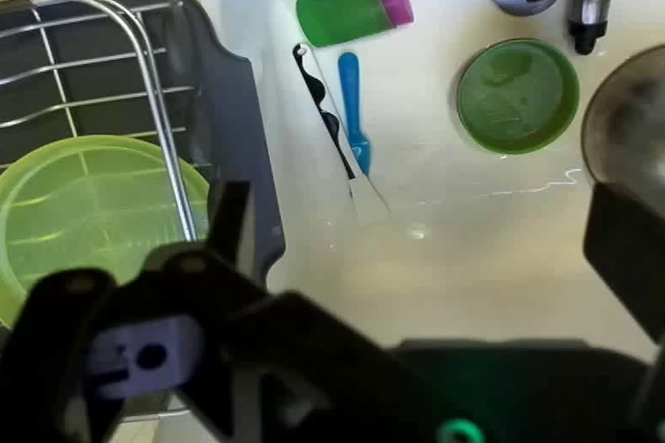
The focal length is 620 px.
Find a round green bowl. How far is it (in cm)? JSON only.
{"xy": [517, 96], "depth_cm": 67.2}
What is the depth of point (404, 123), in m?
0.700
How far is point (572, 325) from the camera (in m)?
0.665
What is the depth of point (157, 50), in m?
0.500
